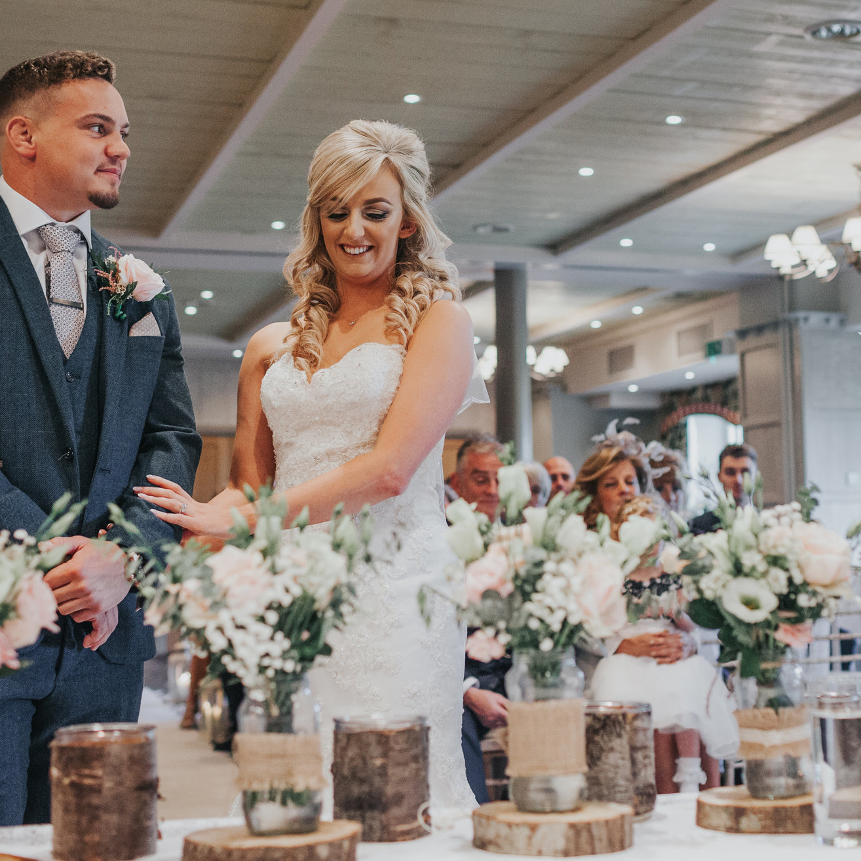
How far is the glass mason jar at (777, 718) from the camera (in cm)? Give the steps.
Opposite edges: (768, 661), (778, 798)
Actual size ≈ 16.7 cm
Apparent size = √((778 - 768)² + (798 - 661)²) = 137 px
Focal length ≈ 1340 px
Distance = focal length × actual size / apparent size = 1340 × 16.7 / 137 = 163.3 cm
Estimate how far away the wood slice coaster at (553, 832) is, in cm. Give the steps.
Opposite edges: (473, 827), (632, 830)
Actual size ≈ 17.7 cm
Apparent size = √((632 - 473)² + (830 - 827)²) = 159 px
Distance = focal length × actual size / apparent size = 1340 × 17.7 / 159 = 149.2 cm
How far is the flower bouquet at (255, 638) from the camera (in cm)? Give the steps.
Opposite edges: (338, 507), (276, 834)
Actual size ≈ 34.6 cm
Apparent size = √((338 - 276)² + (834 - 507)²) = 333 px
Distance = focal length × actual size / apparent size = 1340 × 34.6 / 333 = 139.2 cm
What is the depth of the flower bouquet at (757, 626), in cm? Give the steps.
Opposite edges: (765, 508), (765, 798)
Actual size ≈ 35.0 cm
Apparent size = 798 - 508 = 290 px
Distance = focal length × actual size / apparent size = 1340 × 35.0 / 290 = 161.7 cm
